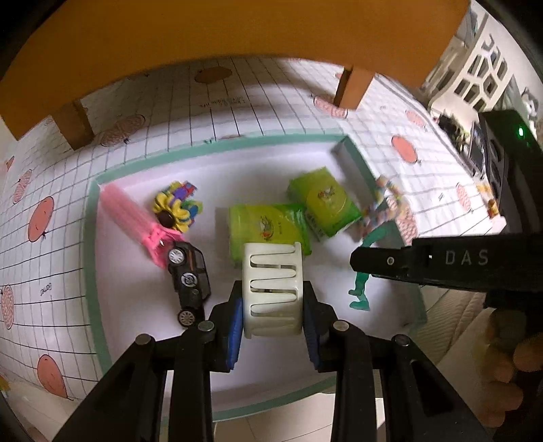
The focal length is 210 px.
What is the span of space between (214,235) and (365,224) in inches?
5.86

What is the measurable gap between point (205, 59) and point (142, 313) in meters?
0.464

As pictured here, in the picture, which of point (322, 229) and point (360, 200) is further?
point (360, 200)

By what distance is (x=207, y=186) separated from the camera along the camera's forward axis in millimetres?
199

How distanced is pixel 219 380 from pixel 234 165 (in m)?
0.209

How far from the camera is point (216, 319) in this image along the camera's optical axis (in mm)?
86

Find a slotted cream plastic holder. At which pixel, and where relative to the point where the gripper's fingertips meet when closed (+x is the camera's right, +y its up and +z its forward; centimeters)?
[272,289], offset (0.1, 0.6, -2.7)

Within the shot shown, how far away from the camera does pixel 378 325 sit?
6.86 inches

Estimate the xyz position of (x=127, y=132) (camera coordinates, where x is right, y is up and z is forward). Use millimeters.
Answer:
(-199, 142, 215)

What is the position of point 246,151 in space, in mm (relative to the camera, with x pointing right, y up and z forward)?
(-25, 87, 208)

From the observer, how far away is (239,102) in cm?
25.9

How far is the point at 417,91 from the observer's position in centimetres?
42.3

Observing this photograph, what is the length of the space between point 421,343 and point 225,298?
198 millimetres

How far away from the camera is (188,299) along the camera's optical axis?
0.438 feet

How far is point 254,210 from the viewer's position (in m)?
0.171

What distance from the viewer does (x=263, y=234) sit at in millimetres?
165

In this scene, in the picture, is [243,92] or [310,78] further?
[310,78]

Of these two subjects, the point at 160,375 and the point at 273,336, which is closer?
the point at 160,375
